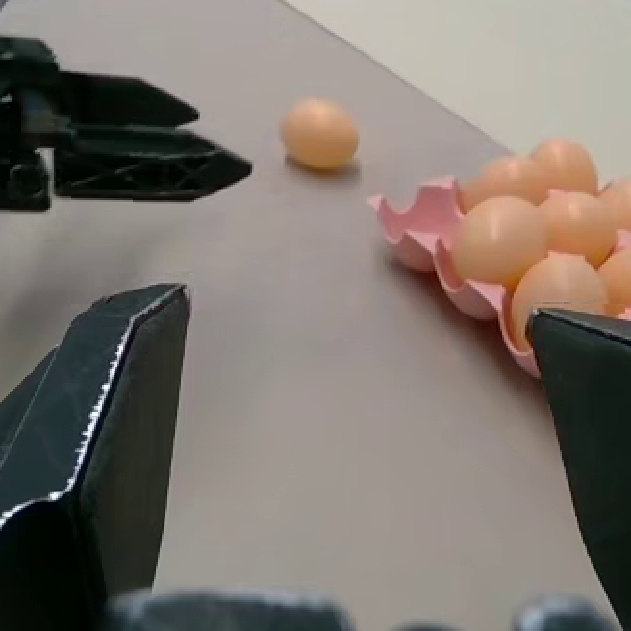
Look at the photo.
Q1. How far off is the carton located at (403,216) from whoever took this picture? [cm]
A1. 39 cm.

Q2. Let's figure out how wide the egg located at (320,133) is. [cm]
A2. 4 cm.

